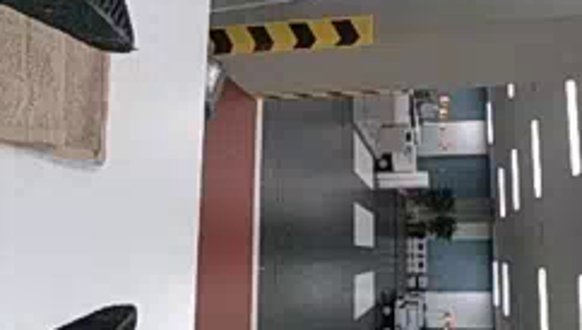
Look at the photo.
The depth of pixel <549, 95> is 7.23 metres.
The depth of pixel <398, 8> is 2.12 metres.
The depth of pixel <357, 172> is 7.04 metres.
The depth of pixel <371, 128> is 7.87 metres.
